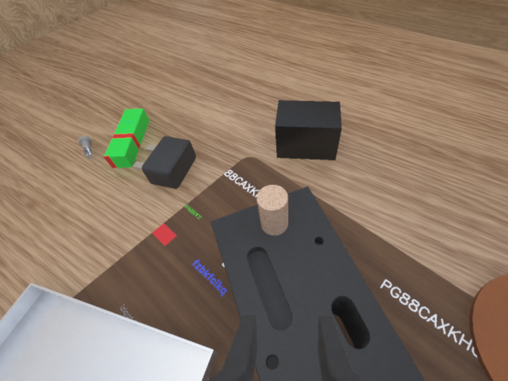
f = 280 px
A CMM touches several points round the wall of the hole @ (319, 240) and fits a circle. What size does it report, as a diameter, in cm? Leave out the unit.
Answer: 0.6
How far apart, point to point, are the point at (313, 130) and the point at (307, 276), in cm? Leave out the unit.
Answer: 12.8
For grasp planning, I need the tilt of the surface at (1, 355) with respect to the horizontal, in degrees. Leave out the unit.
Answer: 0
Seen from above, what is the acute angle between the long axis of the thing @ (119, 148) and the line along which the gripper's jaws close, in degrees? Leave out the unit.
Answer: 87
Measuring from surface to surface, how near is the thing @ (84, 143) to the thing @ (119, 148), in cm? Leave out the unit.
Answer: 2.1
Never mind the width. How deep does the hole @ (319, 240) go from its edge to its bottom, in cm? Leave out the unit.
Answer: 0.9
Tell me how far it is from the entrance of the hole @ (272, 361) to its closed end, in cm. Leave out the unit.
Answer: 0.9
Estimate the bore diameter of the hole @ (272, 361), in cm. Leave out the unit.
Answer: 0.6
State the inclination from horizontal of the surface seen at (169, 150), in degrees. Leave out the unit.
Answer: 0
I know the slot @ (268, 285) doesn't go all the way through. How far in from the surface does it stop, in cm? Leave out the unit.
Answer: 0.6
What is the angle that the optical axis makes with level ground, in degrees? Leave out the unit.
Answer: 53
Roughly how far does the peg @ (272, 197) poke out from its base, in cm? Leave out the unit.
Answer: 2.9
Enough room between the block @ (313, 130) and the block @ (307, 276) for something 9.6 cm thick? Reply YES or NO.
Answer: NO
